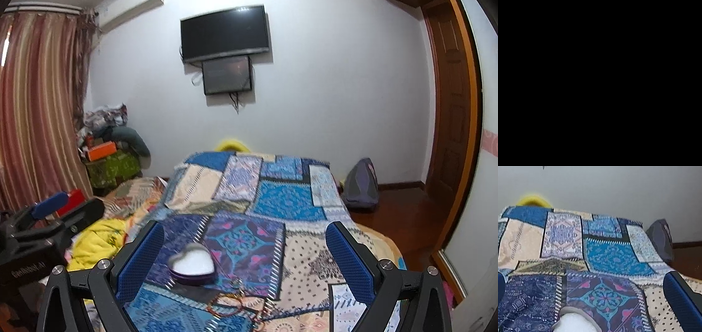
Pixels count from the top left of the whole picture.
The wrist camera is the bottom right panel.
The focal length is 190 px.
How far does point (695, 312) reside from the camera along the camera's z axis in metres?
0.083

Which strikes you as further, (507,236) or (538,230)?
(538,230)

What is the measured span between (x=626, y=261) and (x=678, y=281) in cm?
68.2

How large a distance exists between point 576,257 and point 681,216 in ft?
5.256

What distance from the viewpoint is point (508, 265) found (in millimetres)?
596

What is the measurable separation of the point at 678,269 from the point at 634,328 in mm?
1509

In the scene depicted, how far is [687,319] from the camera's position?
91mm

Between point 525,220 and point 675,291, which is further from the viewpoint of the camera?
point 525,220

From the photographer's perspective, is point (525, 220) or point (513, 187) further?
point (513, 187)

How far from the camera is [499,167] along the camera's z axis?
1311 millimetres

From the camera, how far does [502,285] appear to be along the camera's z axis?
10.8 centimetres

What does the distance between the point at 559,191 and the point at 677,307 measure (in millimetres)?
1575

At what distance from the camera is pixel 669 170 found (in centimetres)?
166.1

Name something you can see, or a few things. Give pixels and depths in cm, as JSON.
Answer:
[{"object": "bedspread", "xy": [605, 258], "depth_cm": 78.2}]

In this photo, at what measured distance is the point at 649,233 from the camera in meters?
1.774

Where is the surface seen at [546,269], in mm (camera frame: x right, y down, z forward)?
(-156, 63, 549)

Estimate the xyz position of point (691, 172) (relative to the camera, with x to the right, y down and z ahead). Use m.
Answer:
(0.989, -0.764, 1.724)

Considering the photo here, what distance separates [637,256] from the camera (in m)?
0.829
